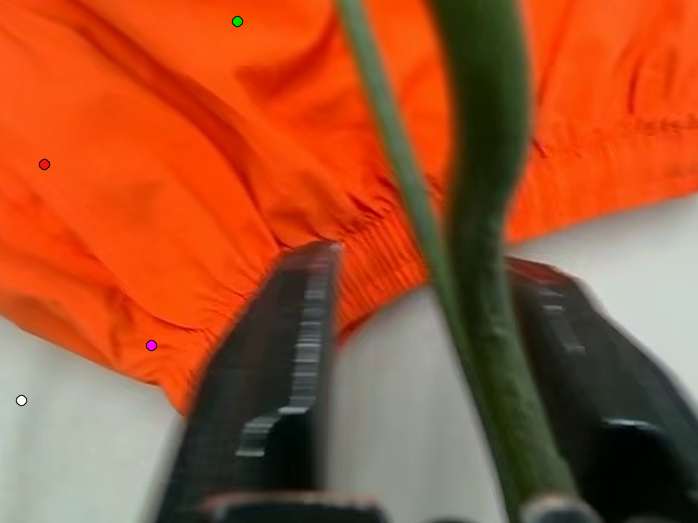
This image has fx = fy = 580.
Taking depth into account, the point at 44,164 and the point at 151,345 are 2.4 inches apart.
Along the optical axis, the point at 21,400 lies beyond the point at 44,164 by 1.0 inches.
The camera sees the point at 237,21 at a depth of 6.8 inches.
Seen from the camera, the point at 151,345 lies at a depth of 6.7 inches.
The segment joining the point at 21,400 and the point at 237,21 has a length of 5.5 inches.
